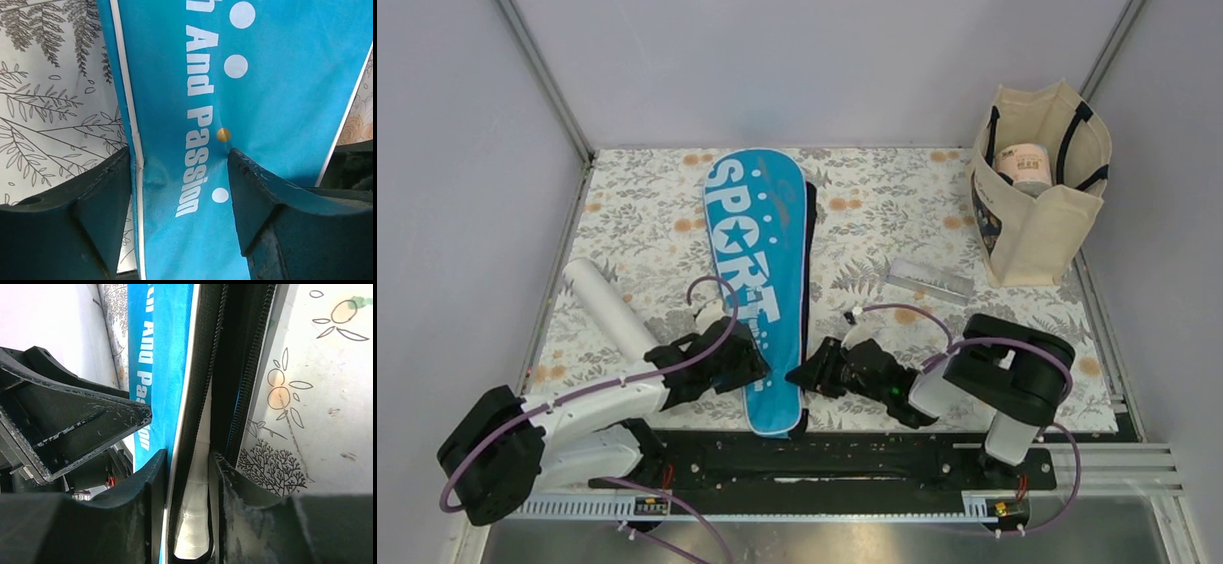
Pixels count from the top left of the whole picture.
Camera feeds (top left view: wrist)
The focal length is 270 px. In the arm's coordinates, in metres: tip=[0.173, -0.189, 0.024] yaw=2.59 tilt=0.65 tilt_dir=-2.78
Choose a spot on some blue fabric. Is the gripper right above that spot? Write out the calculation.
Blue fabric: pixel (183, 159)
Where the gripper would land: (179, 153)
Gap right in the image ~ -0.002 m
Gap up in the image ~ 0.001 m
Image right, in the arm's axes = (cos(yaw), sin(yaw)) = (cos(2.59), sin(2.59)) = (-0.852, 0.524)
Image up, in the arm's axes = (-sin(yaw), cos(yaw)) = (-0.524, -0.852)
Move = gap right * image right + gap up * image up = -0.002 * (-0.852, 0.524) + 0.001 * (-0.524, -0.852) = (0.001, -0.002) m
New position = tip + move = (0.173, -0.189) + (0.001, -0.002) = (0.174, -0.191) m
Length of the move = sqrt(0.001**2 + (-0.002)**2) = 0.002 m
Lined up (within 0.02 m)? 0.002 < 0.02, so yes
